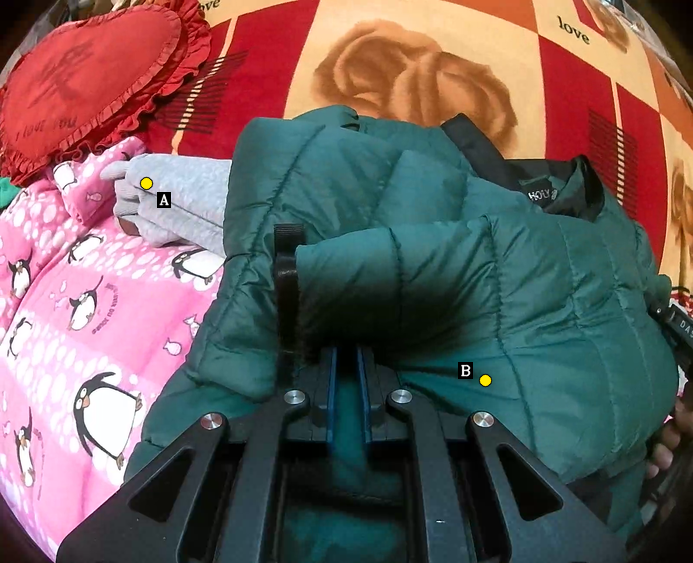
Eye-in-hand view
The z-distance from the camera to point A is 173 millimeters.
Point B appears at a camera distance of 101 millimeters.
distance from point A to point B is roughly 277 millimeters
